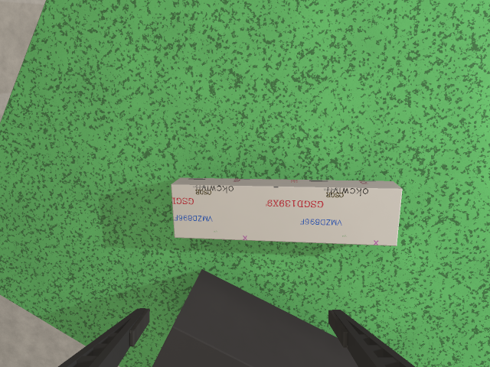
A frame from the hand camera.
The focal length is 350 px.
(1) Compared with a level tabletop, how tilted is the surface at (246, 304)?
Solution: 90°
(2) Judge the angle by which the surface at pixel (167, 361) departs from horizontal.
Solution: 0°
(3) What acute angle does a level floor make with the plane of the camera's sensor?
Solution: 16°
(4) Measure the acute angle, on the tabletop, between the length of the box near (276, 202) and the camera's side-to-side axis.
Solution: 1°
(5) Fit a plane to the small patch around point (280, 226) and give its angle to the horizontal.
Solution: 0°
